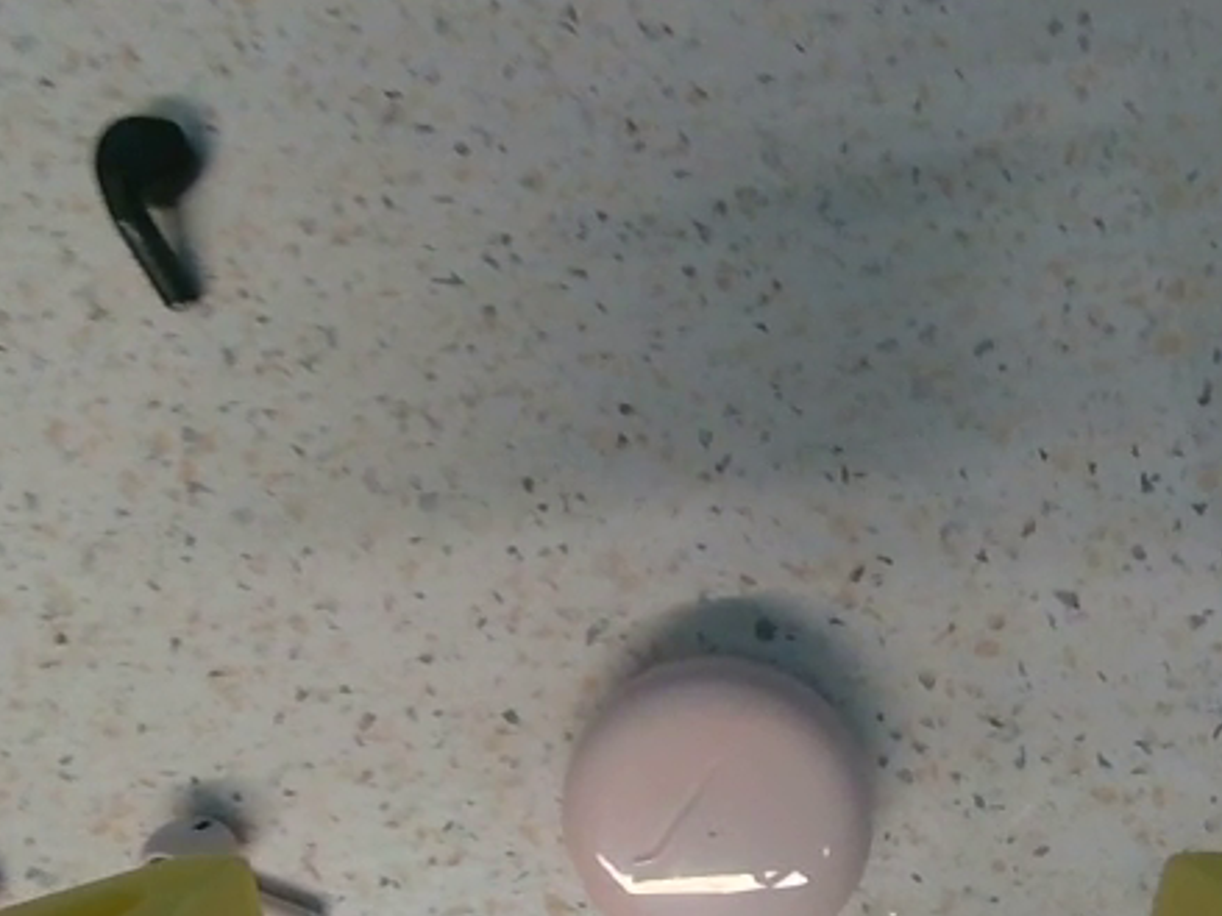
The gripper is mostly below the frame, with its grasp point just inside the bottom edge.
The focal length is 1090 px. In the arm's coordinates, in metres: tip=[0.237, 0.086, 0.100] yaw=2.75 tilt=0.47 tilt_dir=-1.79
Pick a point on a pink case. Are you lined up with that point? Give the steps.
Pink case: pixel (719, 811)
Going straight down, the gripper lands at: (746, 725)
Gap right in the picture ≈ -0.005 m
Gap up in the picture ≈ -0.013 m
Picture right, in the arm's axes = (cos(yaw), sin(yaw)) = (cos(2.75), sin(2.75)) = (-0.924, 0.382)
Picture up, in the arm's axes = (-sin(yaw), cos(yaw)) = (-0.382, -0.924)
Move = gap right × picture right + gap up × picture up = -0.005 × (-0.924, 0.382) + (-0.013) × (-0.382, -0.924) = (0.010, 0.010) m
Target = tip + move = (0.237, 0.086) + (0.010, 0.010) = (0.247, 0.096) m
Length of the move = √(0.010² + 0.010²) = 0.014 m
Lined up (within 0.02 m)? 0.014 < 0.02, so yes
